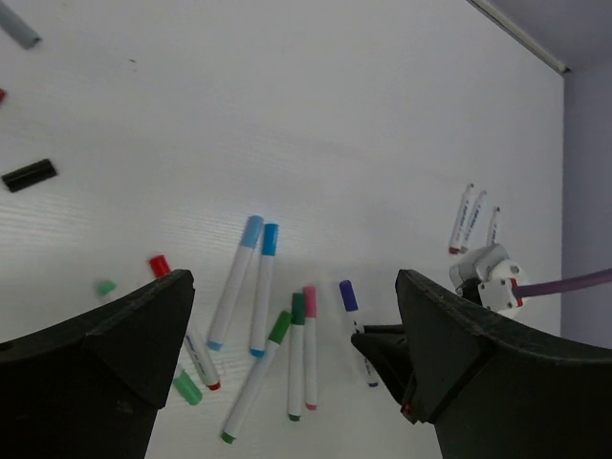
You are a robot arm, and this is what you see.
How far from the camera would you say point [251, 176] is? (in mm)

345 mm

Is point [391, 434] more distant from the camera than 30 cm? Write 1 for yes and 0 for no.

1

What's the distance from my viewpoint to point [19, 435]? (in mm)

63 mm

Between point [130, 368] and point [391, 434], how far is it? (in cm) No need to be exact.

42 cm

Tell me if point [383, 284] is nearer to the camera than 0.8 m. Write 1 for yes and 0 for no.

1

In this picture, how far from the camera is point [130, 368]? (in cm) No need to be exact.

10 cm

